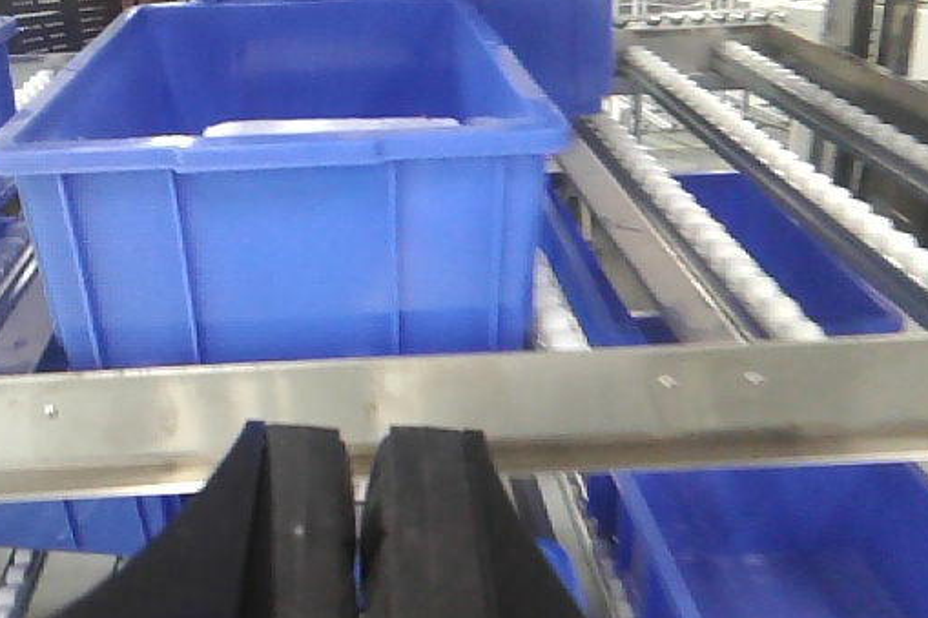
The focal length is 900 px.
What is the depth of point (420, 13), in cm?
91.2
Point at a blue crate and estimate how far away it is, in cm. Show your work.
Pixel: (192, 247)
Endpoints: (20, 191), (543, 168)
Apparent span = sqrt((543 - 20)^2 + (191 - 168)^2) = 524 px
Real span: about 31.4 cm
Distance from the camera = focal length * real span / apparent span = 900 * 31.4 / 524 = 53.9 cm
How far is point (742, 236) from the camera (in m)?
1.342
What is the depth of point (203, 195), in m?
0.544
